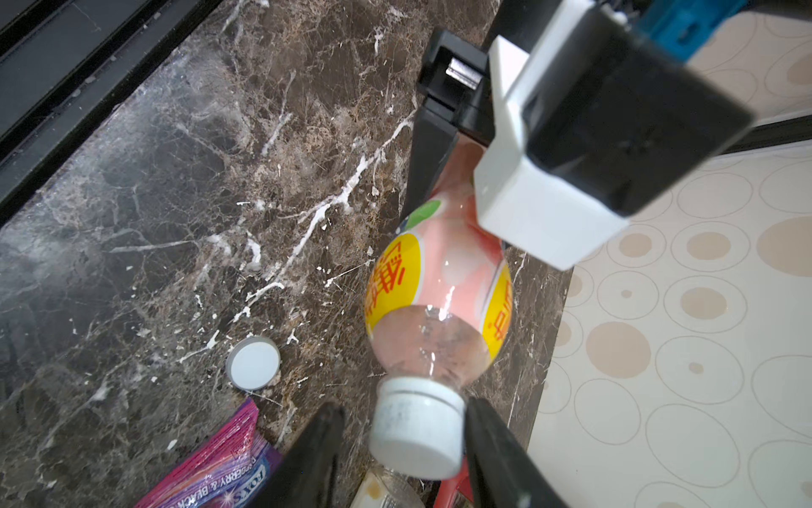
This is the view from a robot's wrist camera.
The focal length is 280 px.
> Would a 0.8 centimetres advance of the TCP along its approach vector fall short of the pink drink bottle? Yes or no?
yes
> How far away from the viewer does the white cap @ (418, 420) sit, in cm? Round it. Digits only.
8
> left/right + up/down from the tool axis to the pink drink bottle
In cm, please. Round it. Digits only. Use signs: + is right and up.
(1, 3)
